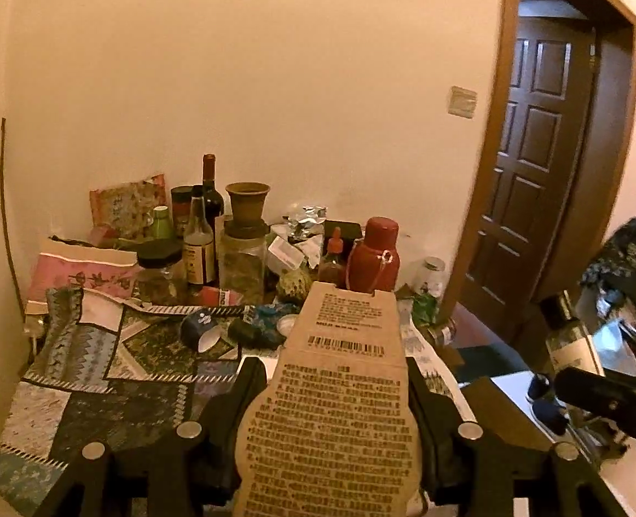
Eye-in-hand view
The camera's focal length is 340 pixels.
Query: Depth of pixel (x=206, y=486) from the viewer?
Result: 63 millimeters.
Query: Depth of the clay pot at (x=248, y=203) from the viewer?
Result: 596 millimeters.
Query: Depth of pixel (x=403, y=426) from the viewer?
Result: 83 millimeters.
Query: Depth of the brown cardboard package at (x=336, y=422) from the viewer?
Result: 84 millimeters.
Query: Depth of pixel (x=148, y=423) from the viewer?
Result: 387 millimeters.
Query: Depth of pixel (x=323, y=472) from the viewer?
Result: 71 millimeters.
